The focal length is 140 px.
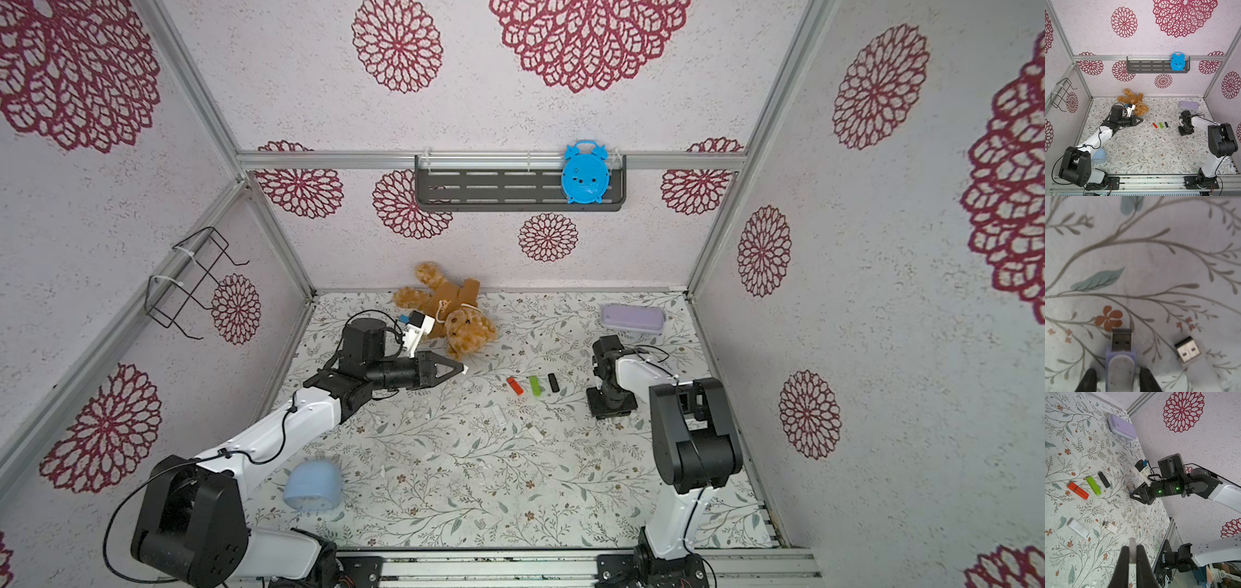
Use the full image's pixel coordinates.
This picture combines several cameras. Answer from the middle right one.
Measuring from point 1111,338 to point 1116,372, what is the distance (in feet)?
0.061

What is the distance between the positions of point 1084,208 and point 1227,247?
7.6cm

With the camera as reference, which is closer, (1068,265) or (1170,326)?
(1068,265)

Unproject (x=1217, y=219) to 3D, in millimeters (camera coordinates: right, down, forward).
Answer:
(36, -35, 80)

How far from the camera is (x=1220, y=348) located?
0.108 metres

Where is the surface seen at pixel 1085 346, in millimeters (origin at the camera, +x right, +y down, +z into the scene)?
(-36, 31, 84)

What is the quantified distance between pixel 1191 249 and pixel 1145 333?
0.170 ft

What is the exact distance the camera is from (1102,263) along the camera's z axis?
0.072 meters

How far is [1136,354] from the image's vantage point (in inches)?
3.71

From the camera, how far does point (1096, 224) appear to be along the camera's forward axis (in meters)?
0.066

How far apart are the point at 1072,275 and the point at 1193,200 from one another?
0.226 feet

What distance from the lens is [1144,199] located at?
0.069m

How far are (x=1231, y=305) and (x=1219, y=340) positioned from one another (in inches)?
0.93

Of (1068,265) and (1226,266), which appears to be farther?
(1226,266)

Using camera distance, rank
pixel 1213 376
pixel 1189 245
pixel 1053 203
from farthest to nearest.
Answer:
pixel 1213 376 > pixel 1189 245 > pixel 1053 203

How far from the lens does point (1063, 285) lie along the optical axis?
0.070m

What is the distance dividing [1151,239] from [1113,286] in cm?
3.0

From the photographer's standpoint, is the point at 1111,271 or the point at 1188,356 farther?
the point at 1188,356

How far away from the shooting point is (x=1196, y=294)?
91 millimetres

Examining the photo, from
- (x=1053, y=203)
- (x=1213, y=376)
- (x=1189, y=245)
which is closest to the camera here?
(x=1053, y=203)

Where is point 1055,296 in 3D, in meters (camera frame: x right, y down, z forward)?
(-0.048, 0.001, 0.071)

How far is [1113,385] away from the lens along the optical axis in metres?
0.085

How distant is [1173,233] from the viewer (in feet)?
0.251
